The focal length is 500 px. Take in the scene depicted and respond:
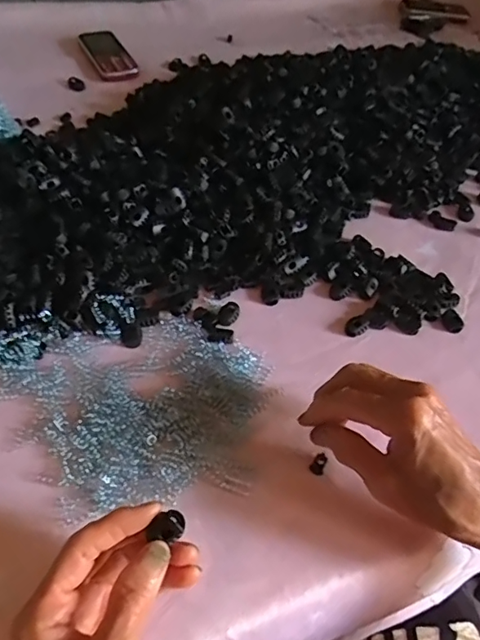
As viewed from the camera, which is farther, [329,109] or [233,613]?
[329,109]

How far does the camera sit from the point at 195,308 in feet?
1.439

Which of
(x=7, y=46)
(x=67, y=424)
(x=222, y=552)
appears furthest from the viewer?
(x=7, y=46)

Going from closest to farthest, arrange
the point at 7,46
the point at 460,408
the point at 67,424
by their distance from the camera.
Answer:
the point at 67,424
the point at 460,408
the point at 7,46

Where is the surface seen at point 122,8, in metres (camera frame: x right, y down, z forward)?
(-0.192, -0.506, 0.809)

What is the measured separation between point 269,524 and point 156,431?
3.96 inches

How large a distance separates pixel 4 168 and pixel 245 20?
1.708ft

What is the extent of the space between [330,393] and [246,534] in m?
0.107

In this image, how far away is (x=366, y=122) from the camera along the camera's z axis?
56.7cm

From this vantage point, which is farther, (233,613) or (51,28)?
(51,28)

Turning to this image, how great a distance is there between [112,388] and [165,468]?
7.7 centimetres

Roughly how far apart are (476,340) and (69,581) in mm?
374

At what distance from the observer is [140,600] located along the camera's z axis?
0.810ft

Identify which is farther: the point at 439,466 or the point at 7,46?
the point at 7,46

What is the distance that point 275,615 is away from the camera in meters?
0.301

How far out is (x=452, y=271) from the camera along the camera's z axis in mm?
497

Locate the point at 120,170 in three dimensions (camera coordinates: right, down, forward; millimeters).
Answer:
(-119, -149, 496)

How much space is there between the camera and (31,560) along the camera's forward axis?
0.998ft

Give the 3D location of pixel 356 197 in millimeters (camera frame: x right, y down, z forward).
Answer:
(128, -135, 550)

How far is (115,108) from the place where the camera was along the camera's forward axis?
62.1 cm

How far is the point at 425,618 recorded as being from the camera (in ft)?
1.367

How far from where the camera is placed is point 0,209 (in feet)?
1.497

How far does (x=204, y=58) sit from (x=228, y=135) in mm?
271
